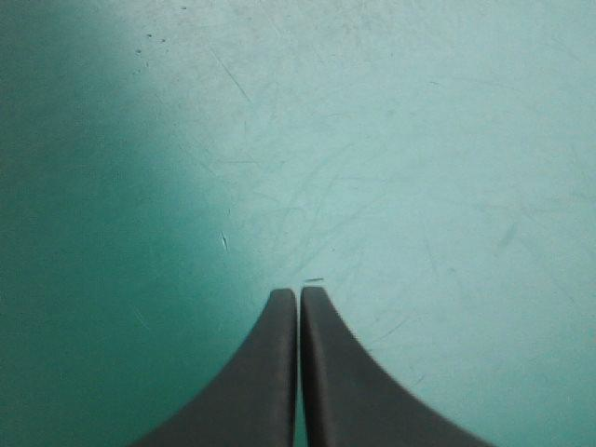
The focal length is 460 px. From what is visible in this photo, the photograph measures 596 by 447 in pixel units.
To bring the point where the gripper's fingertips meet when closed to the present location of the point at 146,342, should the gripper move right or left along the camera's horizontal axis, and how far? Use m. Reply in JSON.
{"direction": "left", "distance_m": 0.070}

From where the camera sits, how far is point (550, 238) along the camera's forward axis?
22.9 centimetres

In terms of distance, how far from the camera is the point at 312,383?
0.268 ft

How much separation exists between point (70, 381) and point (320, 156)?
0.531ft

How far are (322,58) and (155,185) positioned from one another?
0.401 ft

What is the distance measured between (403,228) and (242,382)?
171mm

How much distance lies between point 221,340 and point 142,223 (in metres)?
0.073

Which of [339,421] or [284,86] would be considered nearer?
[339,421]

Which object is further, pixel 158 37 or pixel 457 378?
pixel 158 37

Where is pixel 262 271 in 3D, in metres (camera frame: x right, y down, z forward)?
(-0.016, 0.035, 0.227)

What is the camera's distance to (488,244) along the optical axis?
0.229 m

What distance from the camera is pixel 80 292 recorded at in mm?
226

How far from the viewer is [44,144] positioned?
25.8 cm

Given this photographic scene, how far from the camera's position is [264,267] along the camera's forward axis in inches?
8.97

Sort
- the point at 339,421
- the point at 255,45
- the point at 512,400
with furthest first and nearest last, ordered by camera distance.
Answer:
1. the point at 255,45
2. the point at 512,400
3. the point at 339,421

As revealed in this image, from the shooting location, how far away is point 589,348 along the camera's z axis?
8.25 inches

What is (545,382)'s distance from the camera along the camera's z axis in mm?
205

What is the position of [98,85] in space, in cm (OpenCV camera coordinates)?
(-11.5, -6.8, 27.2)

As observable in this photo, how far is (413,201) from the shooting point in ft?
0.783

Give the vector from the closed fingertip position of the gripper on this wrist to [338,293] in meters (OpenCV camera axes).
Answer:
(0.020, 0.013, 0.102)

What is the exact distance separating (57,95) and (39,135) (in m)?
0.027

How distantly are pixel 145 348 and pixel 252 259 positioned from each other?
2.52 inches

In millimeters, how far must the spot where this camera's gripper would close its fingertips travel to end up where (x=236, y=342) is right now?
105

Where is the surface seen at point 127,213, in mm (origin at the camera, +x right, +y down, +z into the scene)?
(-87, 7, 241)

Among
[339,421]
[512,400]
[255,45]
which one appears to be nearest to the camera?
[339,421]

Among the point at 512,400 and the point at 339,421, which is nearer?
the point at 339,421

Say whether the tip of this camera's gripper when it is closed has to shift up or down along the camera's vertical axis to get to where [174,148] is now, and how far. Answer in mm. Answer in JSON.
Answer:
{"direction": "up", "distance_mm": 60}
